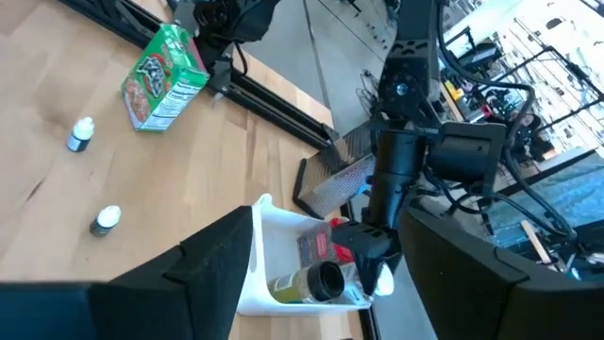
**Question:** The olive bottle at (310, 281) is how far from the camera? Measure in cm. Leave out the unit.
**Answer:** 36.0

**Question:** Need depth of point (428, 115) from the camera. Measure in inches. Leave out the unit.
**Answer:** 13.3

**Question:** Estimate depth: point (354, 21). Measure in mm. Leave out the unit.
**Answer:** 5221

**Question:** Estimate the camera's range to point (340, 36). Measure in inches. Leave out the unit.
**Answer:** 179.7

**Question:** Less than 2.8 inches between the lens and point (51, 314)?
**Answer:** Yes.

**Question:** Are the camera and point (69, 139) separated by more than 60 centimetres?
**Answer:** No.

